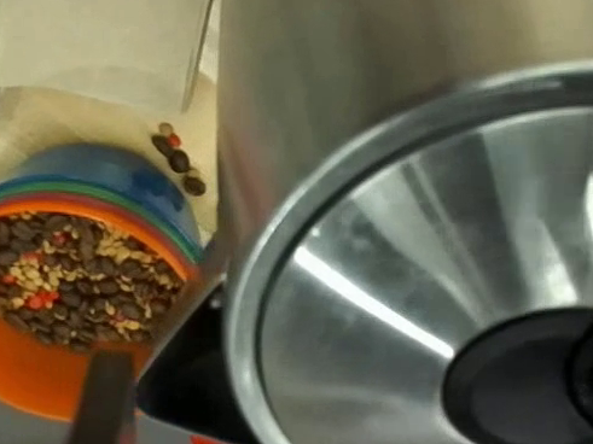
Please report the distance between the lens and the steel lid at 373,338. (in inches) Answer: ~6.2 in.
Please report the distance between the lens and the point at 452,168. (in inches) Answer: ~5.5 in.
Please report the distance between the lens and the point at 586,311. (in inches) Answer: ~5.9 in.
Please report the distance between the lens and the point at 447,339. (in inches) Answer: ~6.1 in.
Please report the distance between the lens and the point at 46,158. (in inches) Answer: ~15.1 in.
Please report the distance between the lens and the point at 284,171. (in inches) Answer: ~5.9 in.
